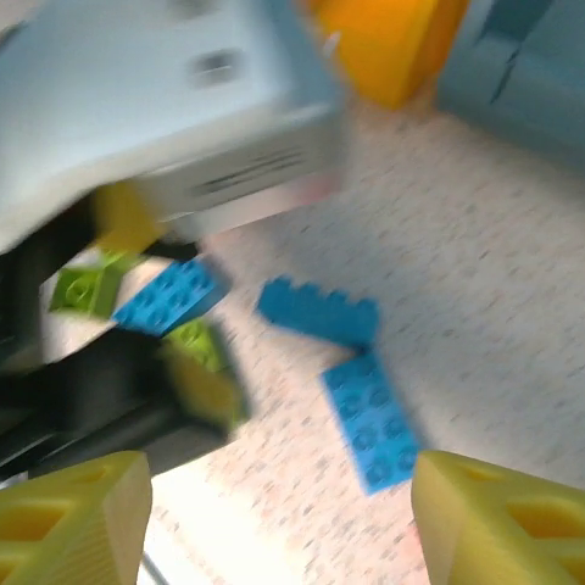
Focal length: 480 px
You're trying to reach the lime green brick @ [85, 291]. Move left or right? Left
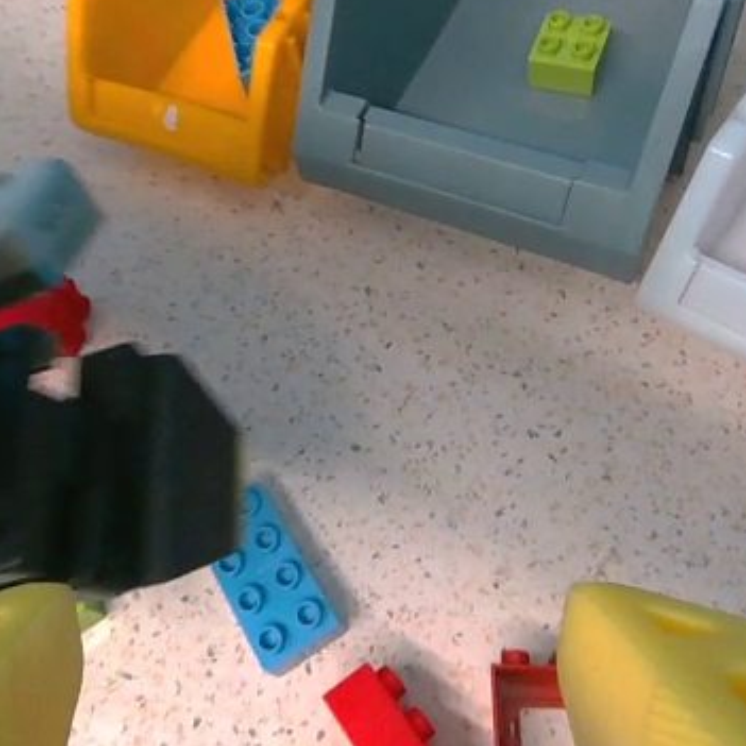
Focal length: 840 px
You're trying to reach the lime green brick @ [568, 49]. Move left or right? Right
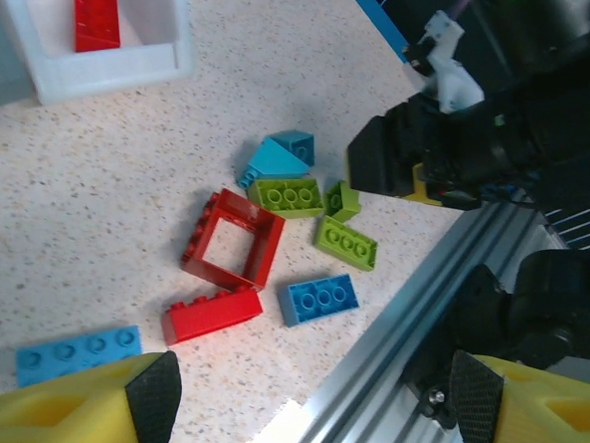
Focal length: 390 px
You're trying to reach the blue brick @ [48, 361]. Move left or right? Left
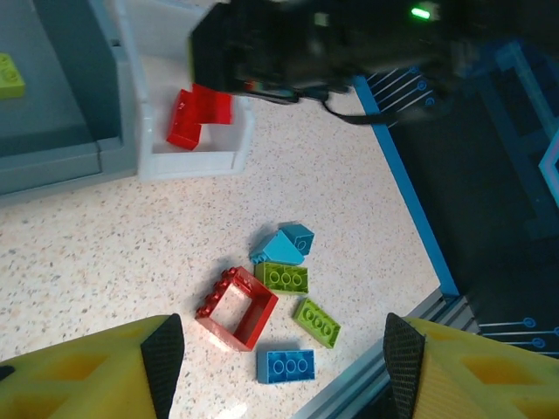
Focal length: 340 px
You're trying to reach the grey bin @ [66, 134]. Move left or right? Left
